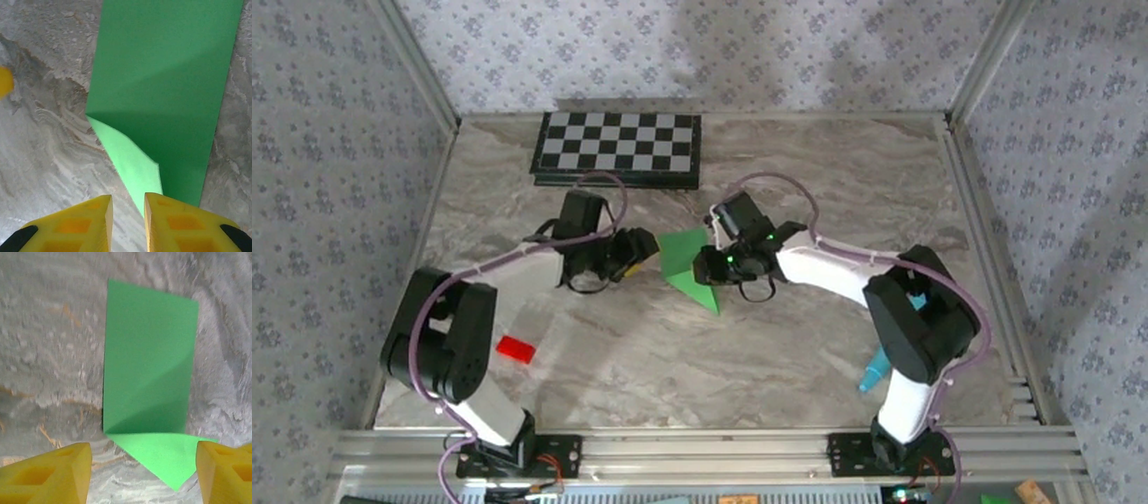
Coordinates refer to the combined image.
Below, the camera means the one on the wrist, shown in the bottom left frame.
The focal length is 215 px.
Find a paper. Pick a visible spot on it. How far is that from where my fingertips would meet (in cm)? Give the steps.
Where the fingertips would meet: pixel (143, 453), depth ~ 9.3 cm
Paper: pixel (148, 367), depth ~ 17.1 cm
Forward = object depth - fingertip depth = 17.1 - 9.3 = 7.8 cm
Right of the fingertips ~ 0.5 cm
Down from the fingertips ~ -3.9 cm
Straight-line distance = sqrt(forward**2 + right**2 + down**2) = sqrt(7.8**2 + 0.5**2 + (-3.9)**2) = 8.7 cm
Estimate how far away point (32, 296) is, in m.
0.105
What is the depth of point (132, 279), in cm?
14.5
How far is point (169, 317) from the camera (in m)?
0.177
